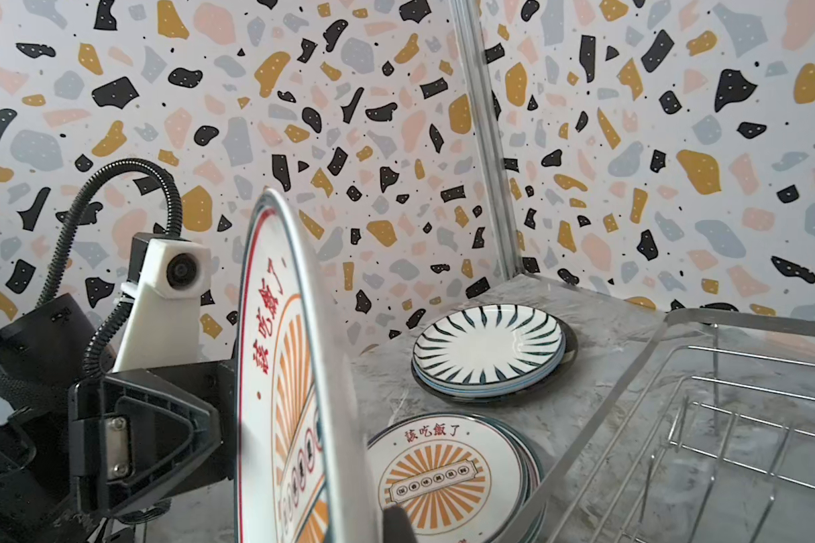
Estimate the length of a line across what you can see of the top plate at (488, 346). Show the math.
Physical span ≈ 20.2 cm
Edges: (413, 350), (563, 340)
Span in pixels = √((563 - 413)² + (350 - 340)²) = 150 px
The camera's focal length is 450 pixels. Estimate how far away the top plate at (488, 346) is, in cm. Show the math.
Depth = focal length × physical span / span in pixels = 450 × 20.2 / 150 = 60.6 cm
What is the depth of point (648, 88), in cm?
58.0
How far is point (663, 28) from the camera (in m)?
0.539
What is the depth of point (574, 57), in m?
0.657
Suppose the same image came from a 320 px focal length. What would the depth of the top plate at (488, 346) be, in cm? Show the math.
Depth = focal length × physical span / span in pixels = 320 × 20.2 / 150 = 43.1 cm
